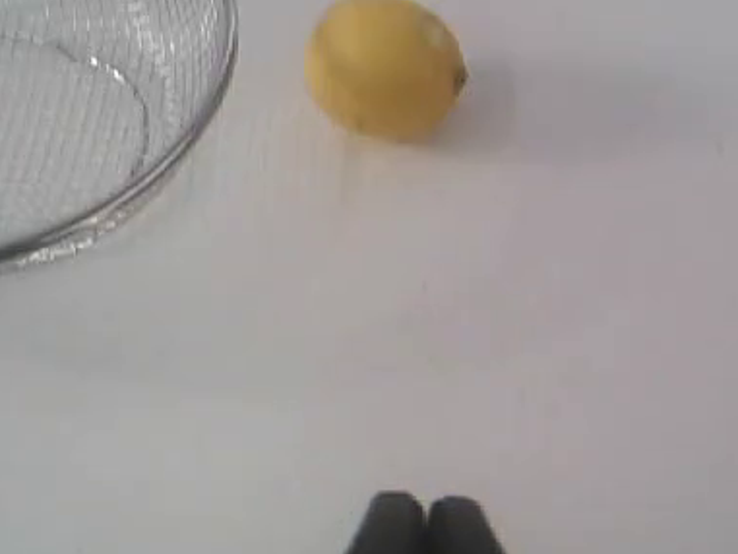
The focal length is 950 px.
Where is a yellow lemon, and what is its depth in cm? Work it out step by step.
Position in the image: (382, 66)
Endpoints: (307, 49), (464, 86)
Size in pixels = √((464 - 307)² + (86 - 49)²) = 161 px
Physical size ≈ 6.6 cm
Distance from the camera = focal length · physical size / size in pixels = 950 · 6.6 / 161 = 38.9 cm
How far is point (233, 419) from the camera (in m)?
0.346
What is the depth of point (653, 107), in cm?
41.2
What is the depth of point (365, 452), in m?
0.338
